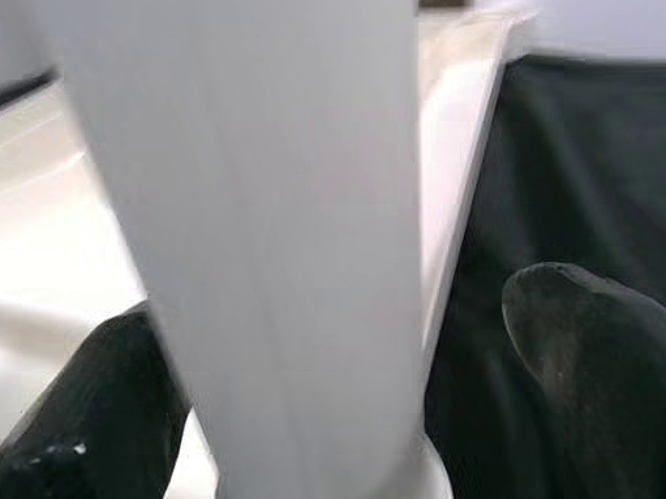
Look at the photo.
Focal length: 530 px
20 centimeters: is pixel 134,323 farther than that from the camera? Yes or no?
No
What's the camera depth reading for pixel 256,407?
Along the camera's viewing axis, pixel 256,407 is 6.7 centimeters out.
Measure how far pixel 265,474 and pixel 87,491 are from each other.
From pixel 265,474 to pixel 87,491 it is 2.4 centimeters.
Nearer to camera: pixel 558,401, or pixel 87,491?
Of the two, pixel 558,401 and pixel 87,491, the one nearest the camera is pixel 87,491.
What's the spatial distance between pixel 558,401 and pixel 372,474?
Going straight from pixel 558,401 to pixel 372,474 covers 3.1 centimeters.
